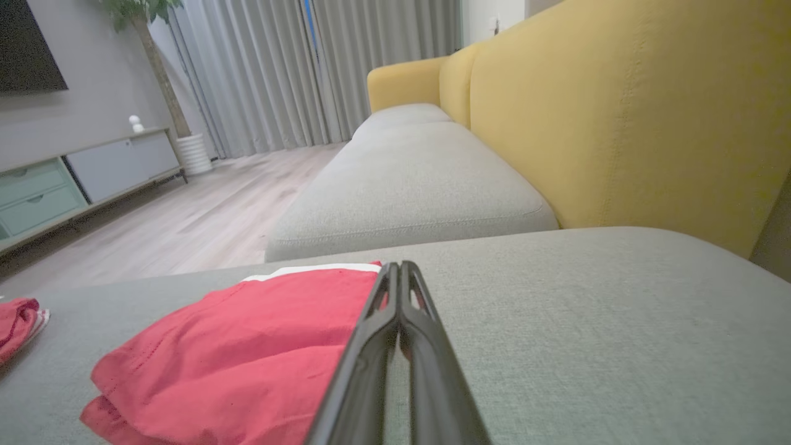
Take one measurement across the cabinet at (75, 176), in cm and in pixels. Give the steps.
Physical span ≈ 34.5 cm
Edges: (65, 154), (90, 209)
Span in pixels = sqrt((90 - 65)^2 + (209 - 154)^2) = 60 px
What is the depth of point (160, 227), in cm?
174.7
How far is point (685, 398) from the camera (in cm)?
17.4
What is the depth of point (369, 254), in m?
0.39
